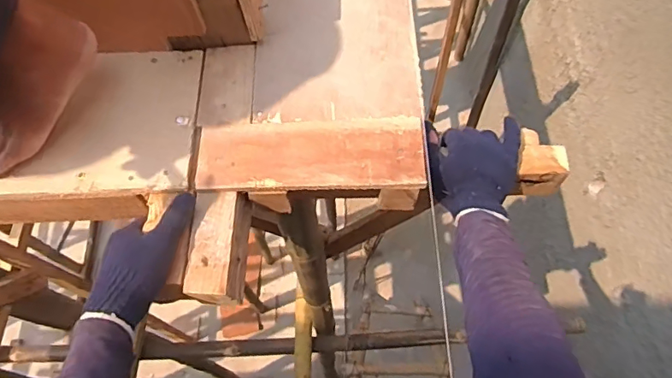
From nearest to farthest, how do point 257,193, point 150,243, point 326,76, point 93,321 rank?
1. point 93,321
2. point 150,243
3. point 257,193
4. point 326,76

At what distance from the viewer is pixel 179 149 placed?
1.880 feet

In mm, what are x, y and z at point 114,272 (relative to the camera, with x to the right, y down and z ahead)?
(-216, 81, 476)

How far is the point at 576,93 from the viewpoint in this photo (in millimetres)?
2394

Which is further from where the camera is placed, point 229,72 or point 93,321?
point 229,72

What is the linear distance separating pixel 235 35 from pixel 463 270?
397 mm

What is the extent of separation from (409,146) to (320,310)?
3.079 ft

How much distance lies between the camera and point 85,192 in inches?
21.44

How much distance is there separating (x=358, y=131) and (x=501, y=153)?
0.188m

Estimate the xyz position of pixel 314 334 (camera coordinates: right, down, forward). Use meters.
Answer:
(-0.079, 0.530, 1.780)

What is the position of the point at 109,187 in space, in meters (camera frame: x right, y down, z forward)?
(-0.253, -0.001, 0.547)

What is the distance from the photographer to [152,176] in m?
0.554

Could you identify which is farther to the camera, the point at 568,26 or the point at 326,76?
the point at 568,26

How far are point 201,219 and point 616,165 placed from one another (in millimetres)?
2007

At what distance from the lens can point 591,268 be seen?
2297 millimetres

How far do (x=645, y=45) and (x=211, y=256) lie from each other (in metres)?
1.950

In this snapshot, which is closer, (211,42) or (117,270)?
(117,270)

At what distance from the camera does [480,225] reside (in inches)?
22.00

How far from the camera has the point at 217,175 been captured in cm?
55.1

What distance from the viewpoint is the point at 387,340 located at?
5.741 feet

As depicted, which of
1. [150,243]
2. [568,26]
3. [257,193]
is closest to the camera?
[150,243]

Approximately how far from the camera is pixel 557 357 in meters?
0.408

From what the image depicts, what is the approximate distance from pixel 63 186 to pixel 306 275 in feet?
1.901
